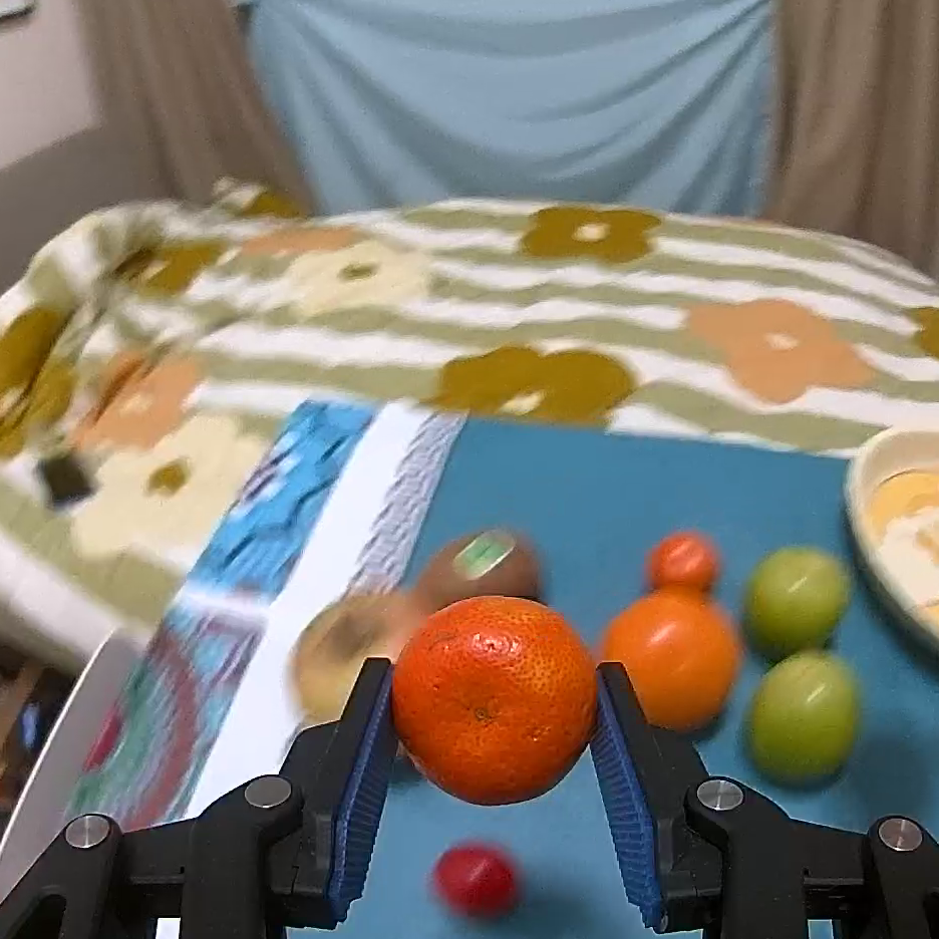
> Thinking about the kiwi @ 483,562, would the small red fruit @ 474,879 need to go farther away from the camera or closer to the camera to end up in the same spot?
farther
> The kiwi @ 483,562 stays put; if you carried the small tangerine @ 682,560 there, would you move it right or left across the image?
left
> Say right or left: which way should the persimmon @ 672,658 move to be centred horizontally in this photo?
left
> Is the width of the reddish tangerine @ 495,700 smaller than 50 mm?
yes
